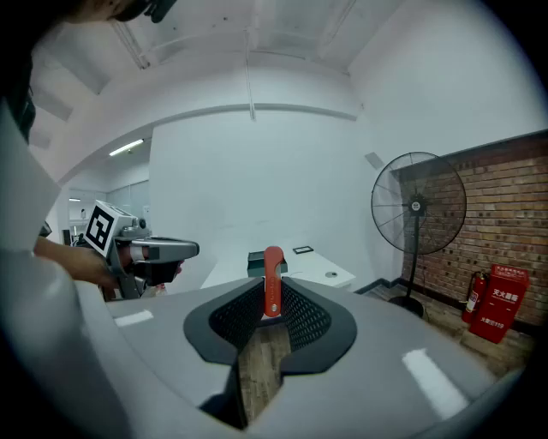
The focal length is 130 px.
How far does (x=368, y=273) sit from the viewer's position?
4.211 feet

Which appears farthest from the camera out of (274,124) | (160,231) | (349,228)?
(349,228)

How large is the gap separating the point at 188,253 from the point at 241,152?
1064 mm

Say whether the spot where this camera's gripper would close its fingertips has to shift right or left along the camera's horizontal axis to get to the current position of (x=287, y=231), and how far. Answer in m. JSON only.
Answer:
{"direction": "right", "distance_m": 0.115}

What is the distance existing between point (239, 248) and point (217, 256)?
20.4 cm

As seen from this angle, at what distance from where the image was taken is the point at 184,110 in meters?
0.890

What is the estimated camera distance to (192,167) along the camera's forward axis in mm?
965

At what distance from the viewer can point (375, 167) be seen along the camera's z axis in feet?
4.184

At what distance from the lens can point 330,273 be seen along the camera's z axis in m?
0.647

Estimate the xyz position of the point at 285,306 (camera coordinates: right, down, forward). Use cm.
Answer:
(0.9, 7.3, 9.3)

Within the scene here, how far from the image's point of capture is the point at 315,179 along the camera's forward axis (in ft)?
3.784

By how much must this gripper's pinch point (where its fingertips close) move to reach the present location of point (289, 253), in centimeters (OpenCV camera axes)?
(13.3, 25.2, 94.2)

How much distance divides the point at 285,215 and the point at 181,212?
2.934 feet

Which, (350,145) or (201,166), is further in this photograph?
(350,145)

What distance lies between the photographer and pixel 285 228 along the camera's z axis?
1101mm

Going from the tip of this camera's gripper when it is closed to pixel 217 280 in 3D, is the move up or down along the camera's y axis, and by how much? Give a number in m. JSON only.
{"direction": "down", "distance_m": 0.327}

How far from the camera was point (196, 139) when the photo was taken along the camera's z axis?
96.5 centimetres

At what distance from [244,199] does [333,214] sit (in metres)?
0.838

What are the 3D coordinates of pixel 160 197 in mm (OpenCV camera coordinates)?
(-1005, -168, 916)

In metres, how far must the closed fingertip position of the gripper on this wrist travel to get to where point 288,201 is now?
1.025

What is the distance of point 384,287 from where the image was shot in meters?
1.271

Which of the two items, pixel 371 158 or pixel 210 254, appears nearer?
pixel 210 254

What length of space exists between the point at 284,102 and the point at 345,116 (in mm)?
766

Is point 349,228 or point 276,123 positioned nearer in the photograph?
point 276,123

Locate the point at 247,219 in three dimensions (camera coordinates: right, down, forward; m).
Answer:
(-0.227, 0.019, 1.046)

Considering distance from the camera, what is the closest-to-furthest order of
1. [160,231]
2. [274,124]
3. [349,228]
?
[160,231]
[274,124]
[349,228]

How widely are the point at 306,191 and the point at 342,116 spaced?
1101 millimetres
